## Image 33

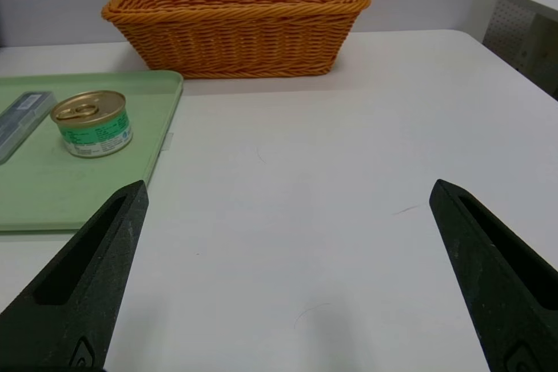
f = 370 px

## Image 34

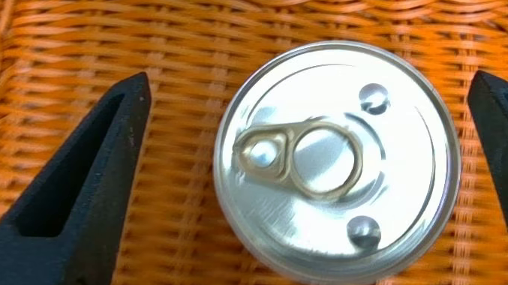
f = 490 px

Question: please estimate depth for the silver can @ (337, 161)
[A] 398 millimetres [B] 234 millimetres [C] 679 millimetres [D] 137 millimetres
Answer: [D] 137 millimetres

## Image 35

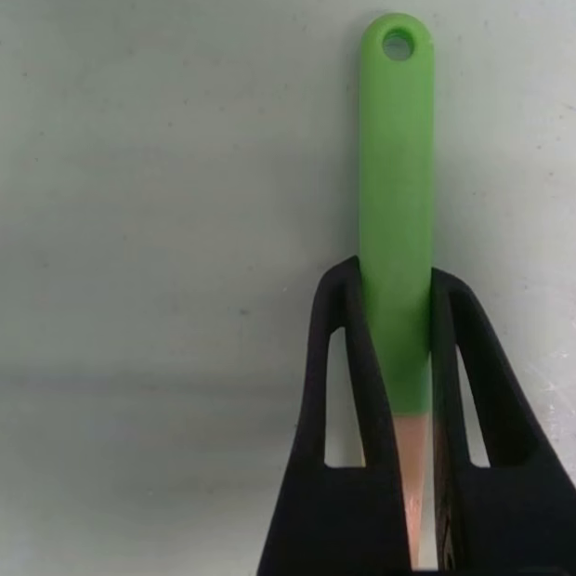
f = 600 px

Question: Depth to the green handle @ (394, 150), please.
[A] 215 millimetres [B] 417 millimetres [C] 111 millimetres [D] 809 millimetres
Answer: [C] 111 millimetres

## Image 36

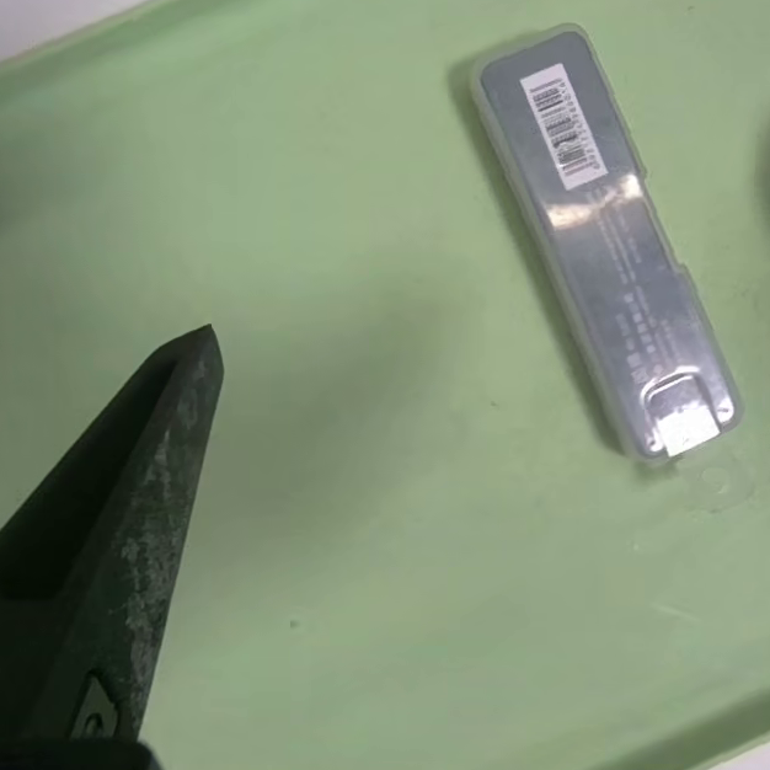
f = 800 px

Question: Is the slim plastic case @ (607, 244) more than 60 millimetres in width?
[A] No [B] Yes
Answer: [A] No

